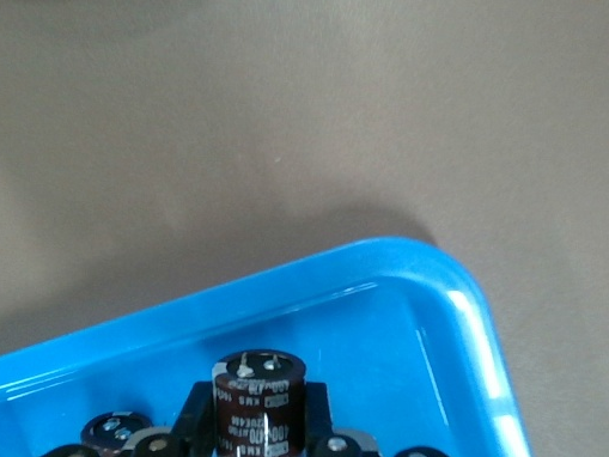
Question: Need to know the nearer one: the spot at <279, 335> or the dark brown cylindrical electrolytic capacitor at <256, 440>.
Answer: dark brown cylindrical electrolytic capacitor at <256, 440>

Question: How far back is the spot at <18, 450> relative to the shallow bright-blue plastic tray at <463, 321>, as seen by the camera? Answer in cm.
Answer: 5.6

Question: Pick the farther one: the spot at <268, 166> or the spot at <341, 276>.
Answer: spot at <268, 166>

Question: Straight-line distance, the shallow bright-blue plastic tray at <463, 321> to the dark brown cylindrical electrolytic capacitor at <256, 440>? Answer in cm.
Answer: 7.8

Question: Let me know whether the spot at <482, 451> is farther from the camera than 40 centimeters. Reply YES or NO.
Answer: NO

